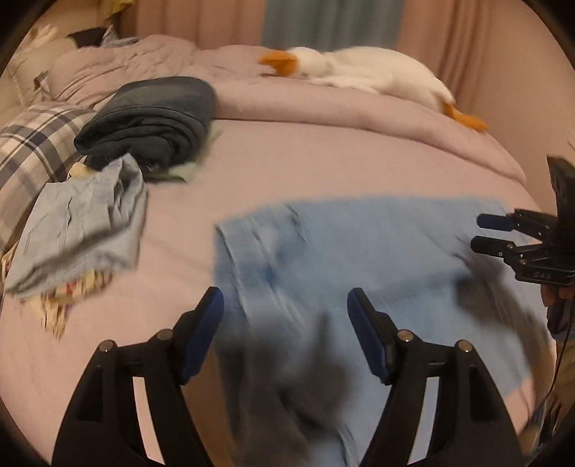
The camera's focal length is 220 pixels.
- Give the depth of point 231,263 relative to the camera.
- around 7.2 in
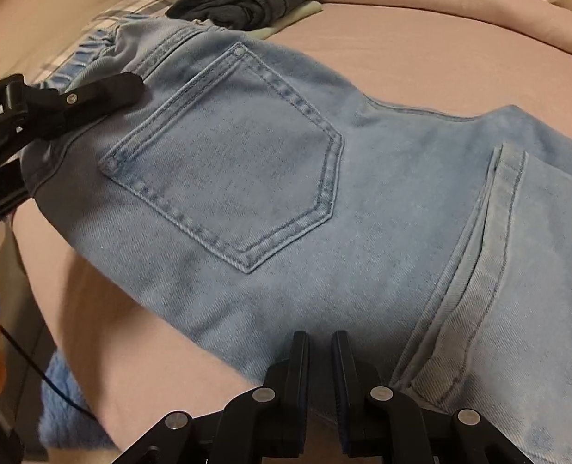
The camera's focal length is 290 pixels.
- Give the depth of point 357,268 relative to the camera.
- around 4.9 in
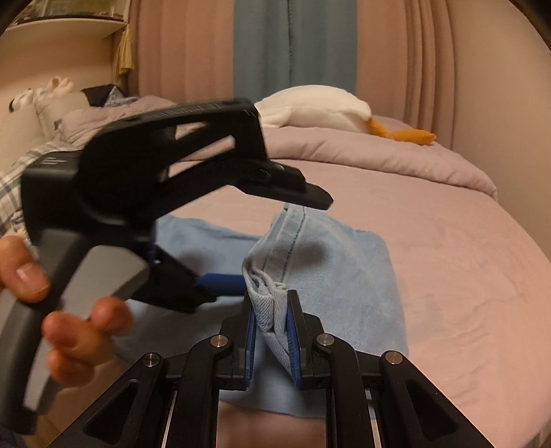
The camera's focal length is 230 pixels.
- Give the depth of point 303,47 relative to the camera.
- around 37.8 in
